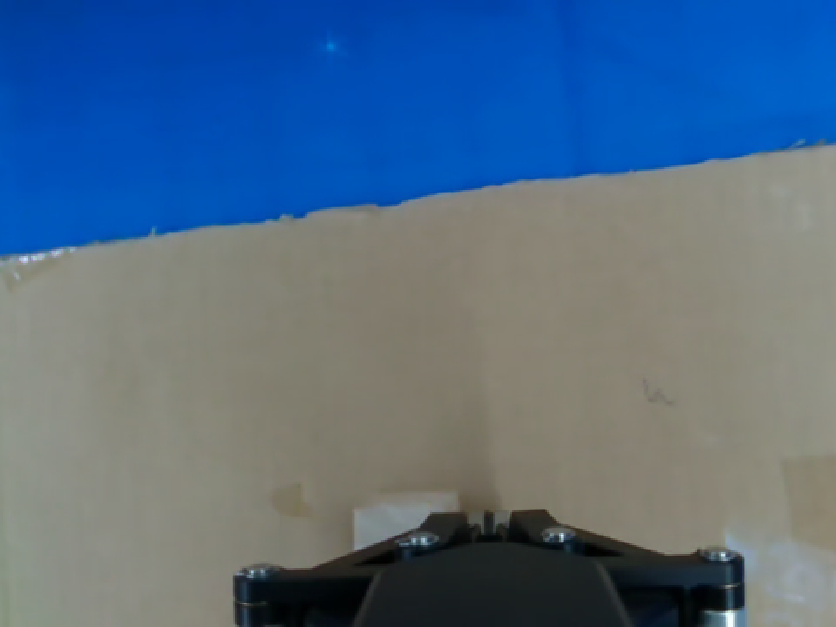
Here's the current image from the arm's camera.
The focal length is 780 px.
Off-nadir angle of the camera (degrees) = 13
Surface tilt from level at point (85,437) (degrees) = 1
